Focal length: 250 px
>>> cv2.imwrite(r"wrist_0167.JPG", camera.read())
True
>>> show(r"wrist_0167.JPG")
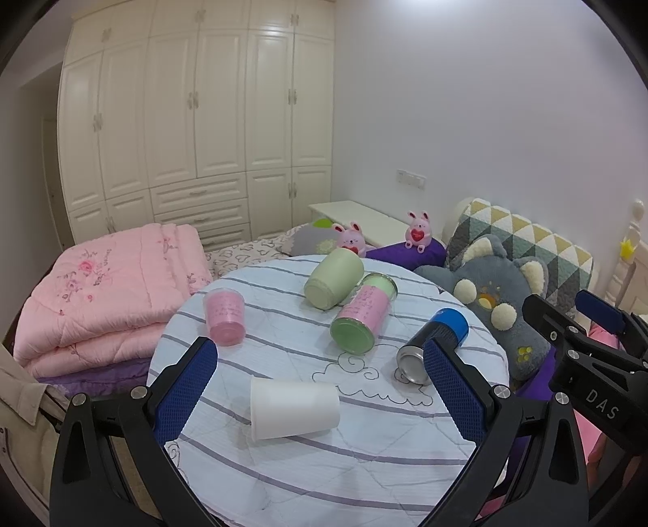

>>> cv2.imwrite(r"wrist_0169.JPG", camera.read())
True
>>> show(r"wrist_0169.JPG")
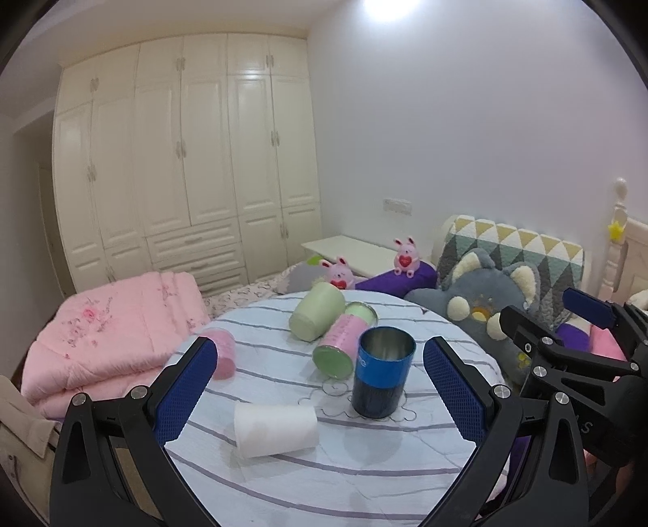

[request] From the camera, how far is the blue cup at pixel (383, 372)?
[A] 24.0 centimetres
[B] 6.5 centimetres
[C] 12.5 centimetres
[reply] [A]
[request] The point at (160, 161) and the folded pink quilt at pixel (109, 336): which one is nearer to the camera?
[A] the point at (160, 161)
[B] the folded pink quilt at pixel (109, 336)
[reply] [B]
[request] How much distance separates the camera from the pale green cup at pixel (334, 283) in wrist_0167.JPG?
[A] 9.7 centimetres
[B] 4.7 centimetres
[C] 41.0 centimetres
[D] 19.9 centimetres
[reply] [C]
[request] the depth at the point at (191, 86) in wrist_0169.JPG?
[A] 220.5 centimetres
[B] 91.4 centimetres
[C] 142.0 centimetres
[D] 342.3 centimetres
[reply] [C]
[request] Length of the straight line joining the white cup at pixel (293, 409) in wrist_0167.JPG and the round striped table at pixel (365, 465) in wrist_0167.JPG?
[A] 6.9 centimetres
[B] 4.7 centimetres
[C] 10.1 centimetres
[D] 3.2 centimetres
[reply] [C]
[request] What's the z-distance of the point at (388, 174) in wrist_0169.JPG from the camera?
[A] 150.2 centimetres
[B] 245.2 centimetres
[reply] [A]
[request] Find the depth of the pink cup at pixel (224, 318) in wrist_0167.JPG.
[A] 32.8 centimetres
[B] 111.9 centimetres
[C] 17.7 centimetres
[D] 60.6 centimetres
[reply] [A]
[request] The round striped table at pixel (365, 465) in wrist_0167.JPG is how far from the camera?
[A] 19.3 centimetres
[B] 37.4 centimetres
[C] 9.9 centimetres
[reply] [A]
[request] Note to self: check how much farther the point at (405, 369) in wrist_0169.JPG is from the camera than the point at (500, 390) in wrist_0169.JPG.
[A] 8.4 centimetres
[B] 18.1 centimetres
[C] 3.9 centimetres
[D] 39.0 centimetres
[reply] [B]
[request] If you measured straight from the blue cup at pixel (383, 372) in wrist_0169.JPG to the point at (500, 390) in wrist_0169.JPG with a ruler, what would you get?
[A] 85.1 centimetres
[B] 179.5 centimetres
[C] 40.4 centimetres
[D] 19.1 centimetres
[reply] [D]
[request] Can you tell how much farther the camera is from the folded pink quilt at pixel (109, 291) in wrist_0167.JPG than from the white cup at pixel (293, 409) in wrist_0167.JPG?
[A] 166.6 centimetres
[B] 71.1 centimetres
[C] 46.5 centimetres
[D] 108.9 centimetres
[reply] [C]
